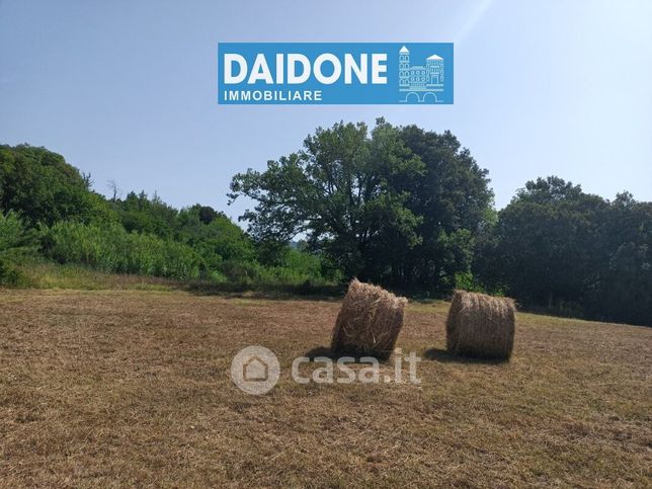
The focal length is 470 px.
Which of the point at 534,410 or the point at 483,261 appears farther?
the point at 483,261

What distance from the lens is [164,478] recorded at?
3334 mm

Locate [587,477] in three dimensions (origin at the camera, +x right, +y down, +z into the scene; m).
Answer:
(2.00, 1.78, 3.57)

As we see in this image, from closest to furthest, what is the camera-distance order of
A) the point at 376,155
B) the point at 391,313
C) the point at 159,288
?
1. the point at 391,313
2. the point at 159,288
3. the point at 376,155

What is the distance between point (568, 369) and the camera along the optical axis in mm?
7055

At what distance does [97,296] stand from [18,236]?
23.7 feet

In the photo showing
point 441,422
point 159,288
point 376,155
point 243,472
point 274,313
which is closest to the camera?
point 243,472

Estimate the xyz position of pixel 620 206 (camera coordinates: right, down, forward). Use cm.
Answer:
(1370, -179, 2177)

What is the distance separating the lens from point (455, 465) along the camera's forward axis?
12.1 feet

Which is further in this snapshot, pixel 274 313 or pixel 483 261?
pixel 483 261

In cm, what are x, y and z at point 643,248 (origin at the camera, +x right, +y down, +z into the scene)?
(1352, 17, 1991)

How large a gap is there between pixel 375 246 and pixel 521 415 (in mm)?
16916

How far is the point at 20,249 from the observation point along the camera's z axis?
16578 mm

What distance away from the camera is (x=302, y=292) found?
20.0 m

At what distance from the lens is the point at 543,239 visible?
22.5 m

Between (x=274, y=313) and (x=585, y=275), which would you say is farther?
(x=585, y=275)

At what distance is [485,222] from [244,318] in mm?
19475

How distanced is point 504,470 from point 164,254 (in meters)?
23.8

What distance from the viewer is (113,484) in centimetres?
320

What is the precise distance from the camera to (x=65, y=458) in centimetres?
352

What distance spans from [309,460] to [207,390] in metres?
1.91

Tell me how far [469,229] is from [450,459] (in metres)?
22.5

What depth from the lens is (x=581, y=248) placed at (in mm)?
21422
